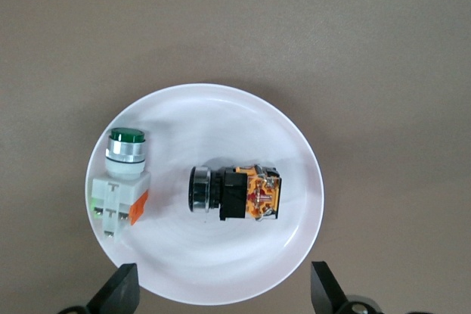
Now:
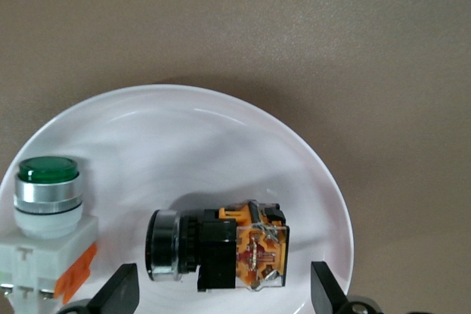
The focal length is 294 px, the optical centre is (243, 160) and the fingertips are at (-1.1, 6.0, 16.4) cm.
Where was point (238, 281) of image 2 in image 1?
[247, 213]
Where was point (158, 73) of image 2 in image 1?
[199, 76]
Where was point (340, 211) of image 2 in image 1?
[316, 175]
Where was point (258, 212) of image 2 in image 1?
[261, 171]
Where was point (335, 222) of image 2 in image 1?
[312, 183]
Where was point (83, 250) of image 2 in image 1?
[142, 193]
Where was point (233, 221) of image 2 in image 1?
[245, 174]
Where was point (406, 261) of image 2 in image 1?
[362, 215]
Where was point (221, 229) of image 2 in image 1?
[237, 178]
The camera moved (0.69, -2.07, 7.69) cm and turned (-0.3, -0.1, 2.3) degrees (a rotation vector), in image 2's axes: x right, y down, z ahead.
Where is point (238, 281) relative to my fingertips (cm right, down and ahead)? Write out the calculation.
In image 1: (247, 213)
Lens distortion: small
Corrected for the turn = (247, 213) rotated by (0.3, 0.1, -2.3) degrees = (250, 211)
Shift in y = 211 − 281 = -70 px
Pixels from centre = 211 − 160 = 51 px
Depth = (focal length × move down − pixels from centre × move ahead) / shift = (294 × (-2.07) − 51 × 7.69) / (-70) = (-608.58 − 392.19) / (-70) = -1000.77 / (-70) = 14.3 cm
Right of the camera = (x − centre x) × depth / focal length = (238 − 243) × 14.3 / 294 = -0.2 cm
Down from the camera = (y − centre y) × depth / focal length = (281 − 160) × 14.3 / 294 = 5.9 cm
From the fingertips = (right, down, depth) − fingertips = (-0.2, 5.9, 14.3) − (-1.1, 6.0, 16.4) = (0.9, -0.1, -2.1) cm
Would closing now pinch that exact spot? yes
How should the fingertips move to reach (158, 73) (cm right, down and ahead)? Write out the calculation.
In image 1: (199, 76)
Lens distortion: small
Corrected for the turn = (199, 76) rotated by (0.3, 0.1, -2.3) degrees = (196, 76)
Shift in x = 196 − 158 = 38 px
Pixels from centre = 196 − 243 = -47 px
Depth = (focal length × move right − pixels from centre × move ahead) / shift = (294 × 0.69 − (-47) × 7.69) / 38 = (202.86 − (-361.43)) / 38 = 564.29 / 38 = 14.8 cm
Right of the camera = (x − centre x) × depth / focal length = (158 − 243) × 14.8 / 294 = -4.3 cm
Down from the camera = (y − centre y) × depth / focal length = (73 − 160) × 14.8 / 294 = -4.4 cm
From the fingertips = (right, down, depth) − fingertips = (-4.3, -4.4, 14.8) − (-1.1, 6.0, 16.4) = (-3.2, -10.4, -1.6) cm
Would closing now pinch that exact spot? no
